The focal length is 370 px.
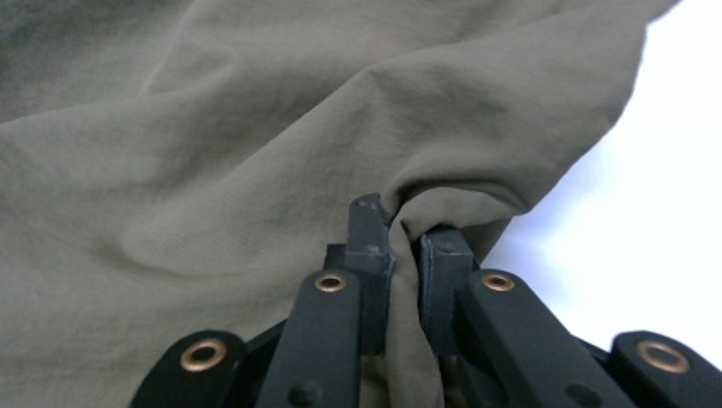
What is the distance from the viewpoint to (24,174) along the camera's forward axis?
12.8cm

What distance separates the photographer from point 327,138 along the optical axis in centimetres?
10.7

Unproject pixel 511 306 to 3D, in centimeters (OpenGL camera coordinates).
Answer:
(2.6, -1.8, -6.3)

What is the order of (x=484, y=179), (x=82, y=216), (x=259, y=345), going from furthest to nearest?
1. (x=82, y=216)
2. (x=484, y=179)
3. (x=259, y=345)

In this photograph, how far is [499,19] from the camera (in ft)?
0.42

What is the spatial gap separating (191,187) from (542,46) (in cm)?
11.6

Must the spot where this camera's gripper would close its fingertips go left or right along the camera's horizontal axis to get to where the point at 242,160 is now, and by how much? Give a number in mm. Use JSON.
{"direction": "left", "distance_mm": 51}

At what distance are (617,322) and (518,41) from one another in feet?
0.32

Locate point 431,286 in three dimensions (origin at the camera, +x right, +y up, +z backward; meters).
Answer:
(0.015, -0.017, -0.078)

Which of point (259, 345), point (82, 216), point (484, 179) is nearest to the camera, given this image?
point (259, 345)

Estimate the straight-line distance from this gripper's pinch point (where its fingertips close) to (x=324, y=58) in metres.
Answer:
0.06

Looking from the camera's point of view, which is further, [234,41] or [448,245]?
[234,41]

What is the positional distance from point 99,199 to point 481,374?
0.13 m

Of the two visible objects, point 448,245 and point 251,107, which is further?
point 251,107

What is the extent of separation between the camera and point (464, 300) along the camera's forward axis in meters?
0.07

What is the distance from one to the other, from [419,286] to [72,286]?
106mm

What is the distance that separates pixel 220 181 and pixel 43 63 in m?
0.12

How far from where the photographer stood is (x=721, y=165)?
0.14 m

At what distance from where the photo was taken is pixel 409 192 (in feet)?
0.32

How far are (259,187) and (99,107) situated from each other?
78 mm

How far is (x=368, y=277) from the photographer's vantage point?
7.6 centimetres

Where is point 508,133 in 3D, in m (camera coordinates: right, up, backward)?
(0.036, 0.017, -0.089)

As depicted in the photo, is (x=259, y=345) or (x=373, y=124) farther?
(x=373, y=124)

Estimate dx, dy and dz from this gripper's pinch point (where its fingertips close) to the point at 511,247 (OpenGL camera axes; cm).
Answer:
(4.4, -0.7, -1.6)

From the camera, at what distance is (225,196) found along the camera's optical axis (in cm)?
11.4

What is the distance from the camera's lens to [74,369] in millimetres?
99

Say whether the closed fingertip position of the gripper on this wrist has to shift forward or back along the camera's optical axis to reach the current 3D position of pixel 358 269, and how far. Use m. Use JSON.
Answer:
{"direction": "back", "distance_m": 0.036}
